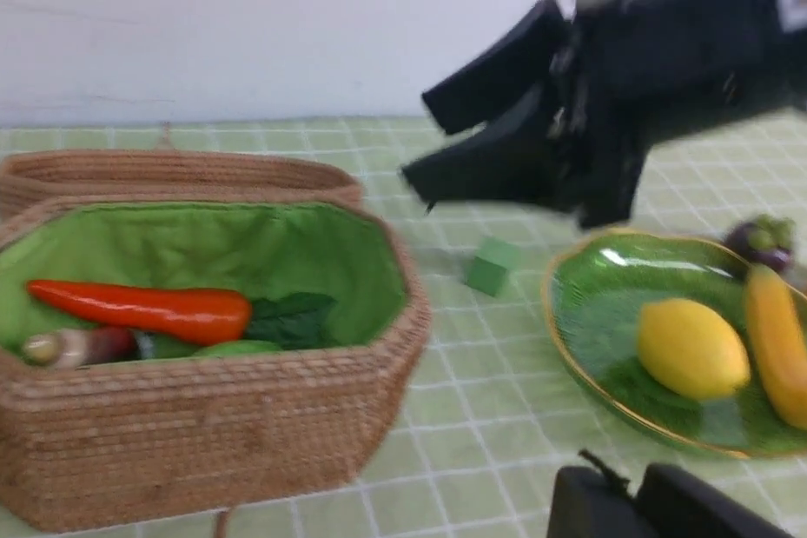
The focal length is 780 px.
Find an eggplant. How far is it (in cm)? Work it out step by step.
Location: (758, 240)
Edges: (754, 261), (772, 216)
Apparent size = √((772 − 754)² + (261 − 216)²) = 48 px
Physical size ≈ 4.3 cm
Distance = focal length × physical size / apparent size = 780 × 4.3 / 48 = 69.9 cm
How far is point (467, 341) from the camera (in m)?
0.63
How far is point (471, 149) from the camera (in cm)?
32.6
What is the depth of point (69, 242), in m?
0.50
